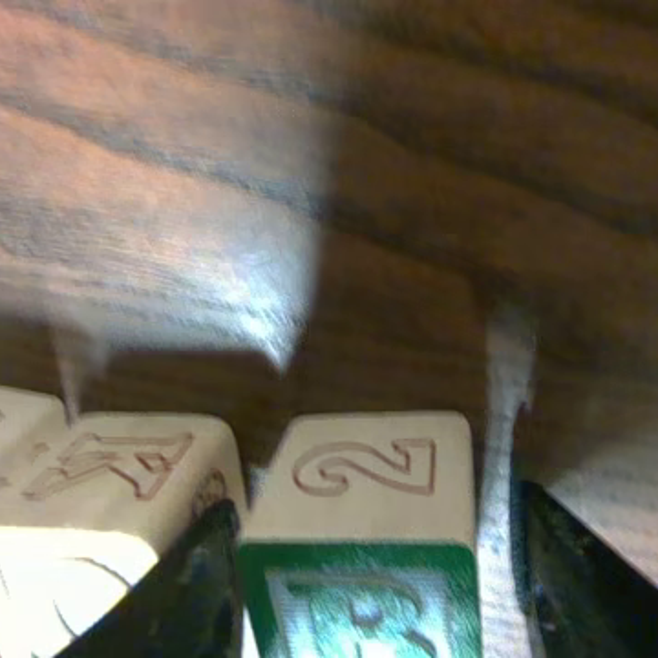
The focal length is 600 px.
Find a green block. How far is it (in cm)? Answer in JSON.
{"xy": [350, 600], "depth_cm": 7.4}
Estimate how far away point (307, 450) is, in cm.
9.0
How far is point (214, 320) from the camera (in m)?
0.097
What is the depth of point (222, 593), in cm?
8.1
